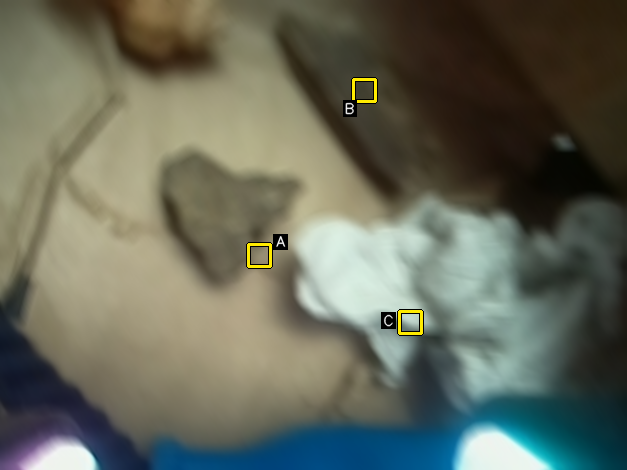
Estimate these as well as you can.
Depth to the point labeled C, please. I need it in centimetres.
12.5

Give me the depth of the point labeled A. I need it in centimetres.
14.9

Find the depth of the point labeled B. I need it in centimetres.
15.2

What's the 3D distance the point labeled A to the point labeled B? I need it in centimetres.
6.2

